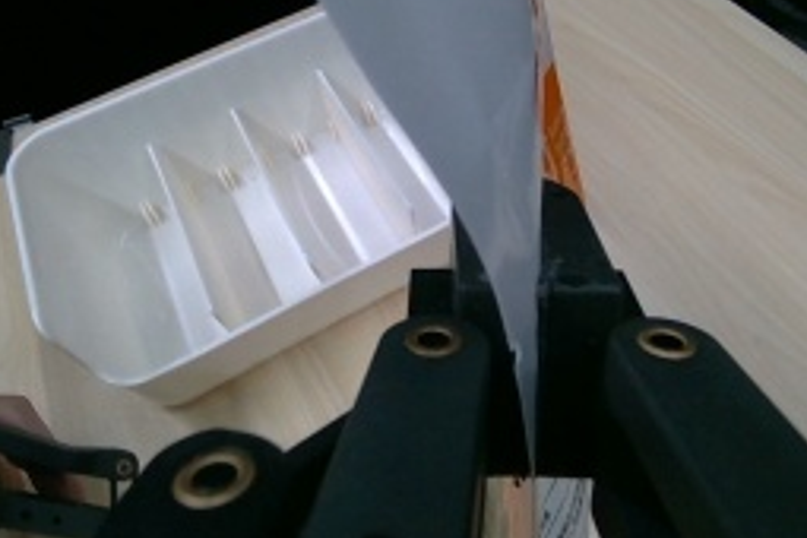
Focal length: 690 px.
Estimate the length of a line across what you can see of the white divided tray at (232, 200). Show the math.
Actual size ≈ 16.1 cm
Edges: (146, 81), (286, 347)
Size in pixels = sqrt((286 - 146)^2 + (347 - 81)^2) = 301 px
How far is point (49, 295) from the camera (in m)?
0.31
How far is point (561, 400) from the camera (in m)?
0.08
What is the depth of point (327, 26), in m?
0.40
